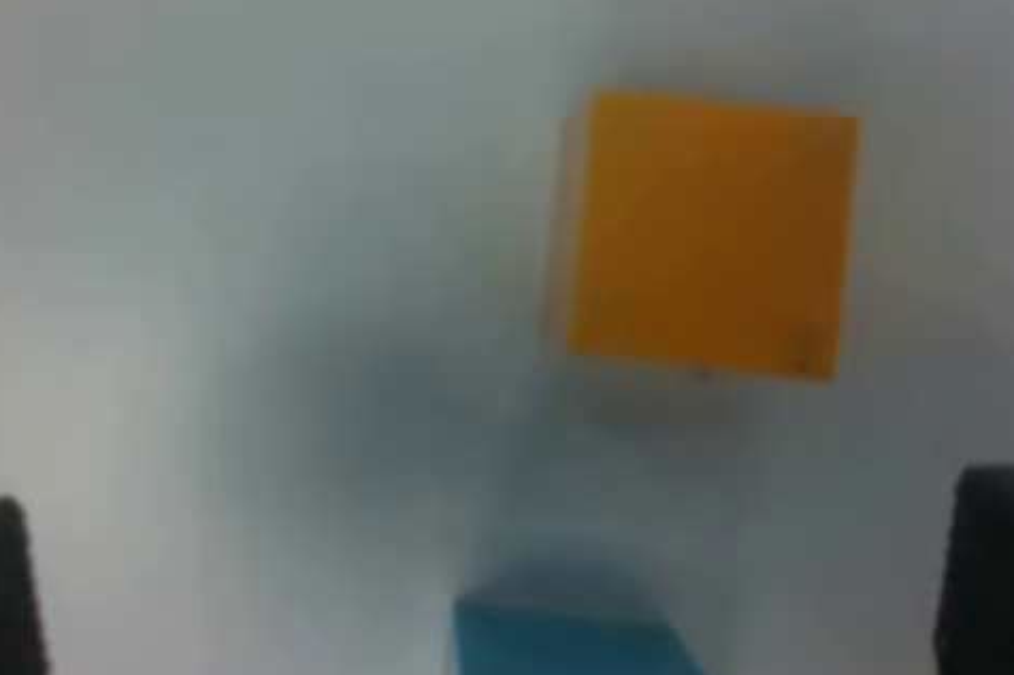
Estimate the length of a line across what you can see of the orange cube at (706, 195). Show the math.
Actual size: about 3.7 cm
Edge pixels: (688, 365), (717, 103)
Size in the image = sqrt((717 - 688)^2 + (365 - 103)^2) = 264 px
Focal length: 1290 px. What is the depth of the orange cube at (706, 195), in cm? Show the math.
Distance from the camera = focal length * actual size / size in the image = 1290 * 3.7 / 264 = 18.1 cm
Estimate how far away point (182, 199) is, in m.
0.217
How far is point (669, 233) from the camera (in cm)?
18.2
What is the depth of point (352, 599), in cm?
21.5
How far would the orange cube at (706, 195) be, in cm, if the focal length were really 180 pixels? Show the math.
Distance from the camera = focal length * actual size / size in the image = 180 * 3.7 / 264 = 2.5 cm
